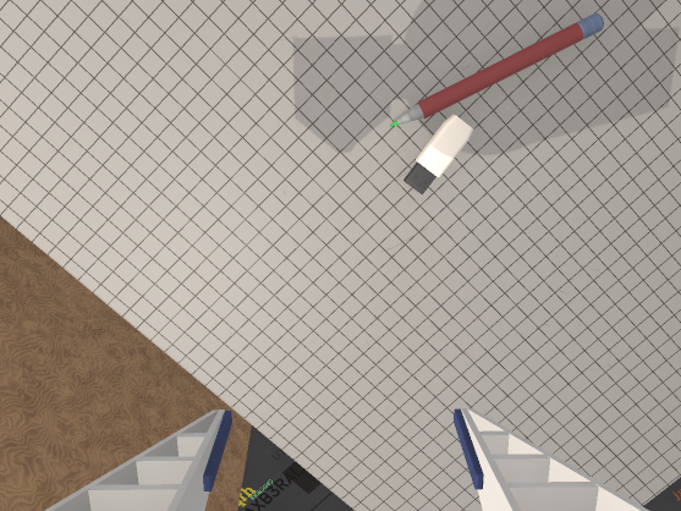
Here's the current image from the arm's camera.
Input: Which of the pen near x=504, y=69 and the spot at pixel x=328, y=424 is at the greater distance from the camera? Tell me briefly.
Output: The spot at pixel x=328, y=424, I'd say.
Input: Which of the spot at pixel x=512, y=404 and the plug near x=439, y=153 is at the greater distance from the camera? Tell me briefly.
Output: The spot at pixel x=512, y=404, I'd say.
Input: Which of the spot at pixel x=29, y=267 and the spot at pixel x=598, y=294 is at the greater distance from the camera? Tell me briefly.
Output: The spot at pixel x=29, y=267, I'd say.
Input: Which of the spot at pixel x=532, y=72 and the spot at pixel x=391, y=443 is at the greater distance from the camera? Tell me briefly.
Output: The spot at pixel x=391, y=443, I'd say.
